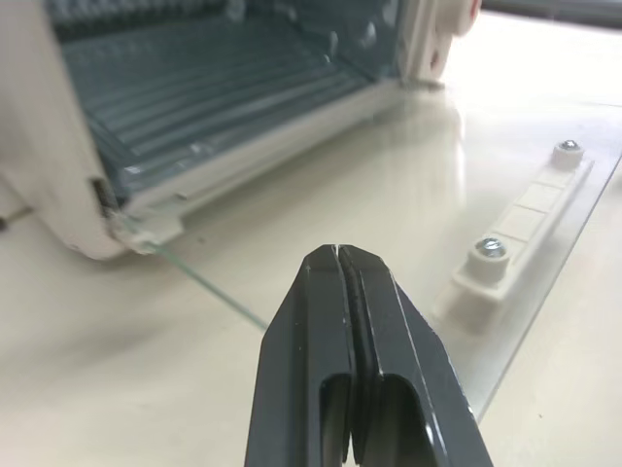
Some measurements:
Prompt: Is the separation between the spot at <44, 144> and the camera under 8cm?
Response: No

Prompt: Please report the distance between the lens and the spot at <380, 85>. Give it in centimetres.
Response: 27.4cm

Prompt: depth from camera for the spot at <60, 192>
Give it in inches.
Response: 6.0in

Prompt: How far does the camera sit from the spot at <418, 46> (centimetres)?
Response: 28.4cm

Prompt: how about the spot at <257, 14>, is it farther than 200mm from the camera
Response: Yes

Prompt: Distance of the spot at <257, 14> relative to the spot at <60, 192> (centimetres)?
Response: 26.5cm

